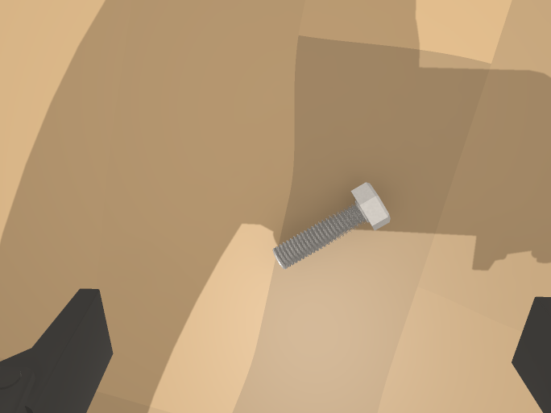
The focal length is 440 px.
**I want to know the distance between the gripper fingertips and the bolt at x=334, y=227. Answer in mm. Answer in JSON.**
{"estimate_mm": 33}

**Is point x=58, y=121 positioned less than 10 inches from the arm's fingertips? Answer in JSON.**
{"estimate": true}

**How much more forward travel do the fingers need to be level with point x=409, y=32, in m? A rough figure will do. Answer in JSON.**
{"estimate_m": 0.05}

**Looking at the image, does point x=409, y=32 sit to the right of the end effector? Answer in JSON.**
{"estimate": true}

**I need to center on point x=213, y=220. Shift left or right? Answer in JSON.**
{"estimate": "left"}

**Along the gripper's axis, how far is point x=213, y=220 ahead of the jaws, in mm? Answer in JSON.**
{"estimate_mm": 40}

